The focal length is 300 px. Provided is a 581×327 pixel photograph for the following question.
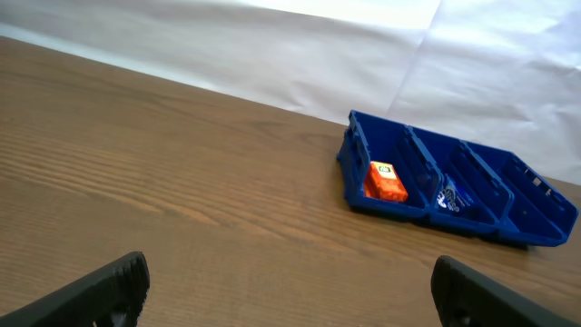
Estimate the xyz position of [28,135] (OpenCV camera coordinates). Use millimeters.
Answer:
(-315, -35, 359)

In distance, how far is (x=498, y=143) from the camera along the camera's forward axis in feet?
2.05

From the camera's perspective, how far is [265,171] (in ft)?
1.38

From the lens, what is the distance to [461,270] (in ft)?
0.26

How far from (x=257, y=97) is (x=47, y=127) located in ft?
1.15

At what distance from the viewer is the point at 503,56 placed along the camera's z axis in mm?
533

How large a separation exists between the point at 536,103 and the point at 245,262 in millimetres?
646

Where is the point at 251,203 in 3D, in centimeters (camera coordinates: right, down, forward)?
(-4.0, 4.8, 35.9)

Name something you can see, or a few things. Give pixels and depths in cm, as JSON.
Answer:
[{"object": "orange candy", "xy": [384, 182], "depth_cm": 39.0}, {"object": "blue tray", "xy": [357, 168], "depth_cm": 39.1}]

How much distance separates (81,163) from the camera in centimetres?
34.4

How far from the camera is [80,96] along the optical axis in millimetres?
460

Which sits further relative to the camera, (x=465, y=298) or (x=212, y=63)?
(x=212, y=63)

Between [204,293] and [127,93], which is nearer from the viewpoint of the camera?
[204,293]

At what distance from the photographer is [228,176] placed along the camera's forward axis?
15.37 inches

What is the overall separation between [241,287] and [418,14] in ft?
1.68

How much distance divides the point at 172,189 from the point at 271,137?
0.683ft

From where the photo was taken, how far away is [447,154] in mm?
502

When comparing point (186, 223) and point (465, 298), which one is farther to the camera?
point (186, 223)
